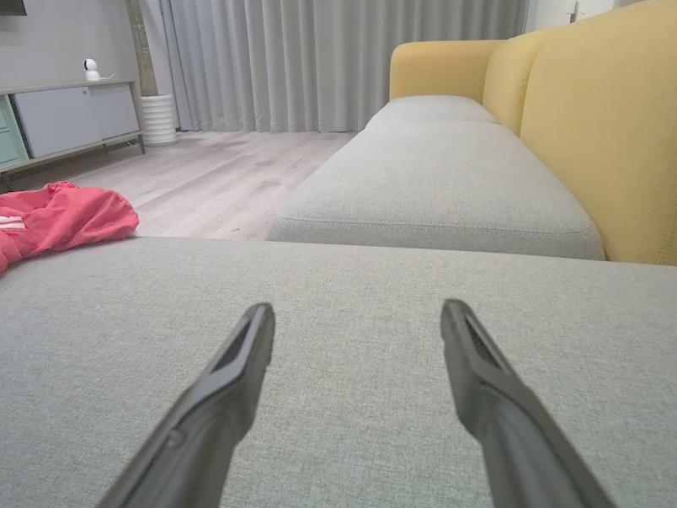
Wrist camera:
Quick check: how far is pixel (x=556, y=62) from pixel (x=551, y=180) in centimetres? Tell me briefly.
Answer:
Measured in 3D, the distance from pixel (x=556, y=62) to pixel (x=551, y=180) is 50.4 centimeters.
Quick check: how far is pixel (x=147, y=293) from pixel (x=110, y=326) in centimetres? Tell me briefly.
Answer:
Measured in 3D, the distance from pixel (x=147, y=293) to pixel (x=110, y=326) is 5.3 centimeters.
Quick check: how far is pixel (x=237, y=363) from pixel (x=272, y=501) in centimetres? Tell me briefly.
Answer:
Measured in 3D, the distance from pixel (x=237, y=363) to pixel (x=272, y=501) is 14.0 centimeters.
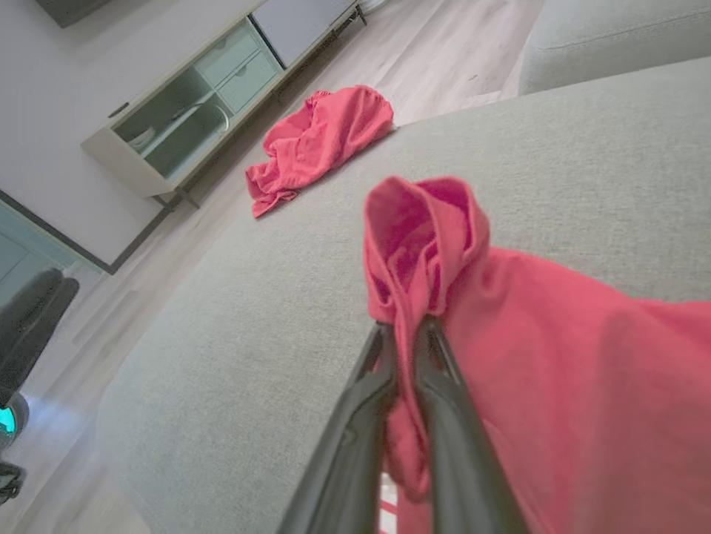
Quick check: how far is pixel (x=278, y=282) from pixel (x=168, y=37) in centimetres? Tell me briefly.
Answer:
Measured in 3D, the distance from pixel (x=278, y=282) to pixel (x=168, y=37) is 247.2 centimeters.
Quick check: how far is pixel (x=134, y=271) from pixel (x=192, y=325) in centimetres? Tell me briefly.
Answer:
Measured in 3D, the distance from pixel (x=134, y=271) to pixel (x=192, y=325) is 179.5 centimeters.
Quick check: how far is pixel (x=534, y=111) from pixel (x=286, y=31) in centimetres? Tell me briefly.
Answer:
Measured in 3D, the distance from pixel (x=534, y=111) to pixel (x=286, y=31) is 241.5 centimeters.
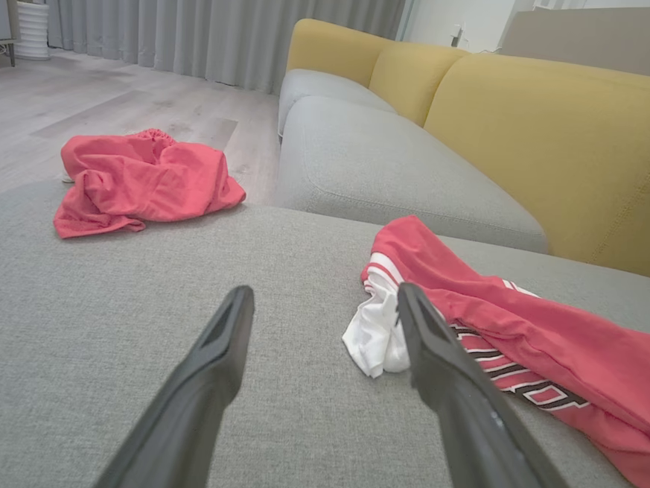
Quick check: how far is pixel (x=409, y=86) from pixel (x=0, y=8) in centimetres? Tell me briefly.
Answer:
Measured in 3D, the distance from pixel (x=409, y=86) to pixel (x=0, y=8) is 244.4 centimeters.
Quick check: how far is pixel (x=428, y=48) from pixel (x=625, y=431) in centimetres? Tell me briefly.
Answer:
Measured in 3D, the distance from pixel (x=428, y=48) to pixel (x=625, y=431) is 203.8 centimeters.
Quick check: how far is pixel (x=286, y=255) from pixel (x=318, y=89) in centimetres? Tell me briefly.
Answer:
Measured in 3D, the distance from pixel (x=286, y=255) to pixel (x=318, y=89) is 164.1 centimeters.
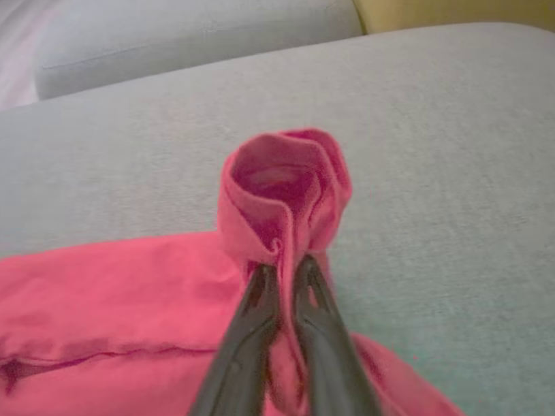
Quick check: how far is pixel (x=479, y=61) from pixel (x=382, y=323) in centimetres? Tell me briefly.
Answer:
Measured in 3D, the distance from pixel (x=479, y=61) to pixel (x=382, y=323) is 27.3 centimeters.
Quick check: how far is pixel (x=69, y=18) from pixel (x=274, y=35) in centimetres? Tell me briefly.
Answer:
Measured in 3D, the distance from pixel (x=69, y=18) to pixel (x=274, y=35) is 37.5 centimeters.
Quick check: how far is pixel (x=414, y=254) from pixel (x=472, y=304) in centimetres? Tell me briefly.
Answer:
Measured in 3D, the distance from pixel (x=414, y=254) to pixel (x=472, y=304) is 3.9 centimeters.
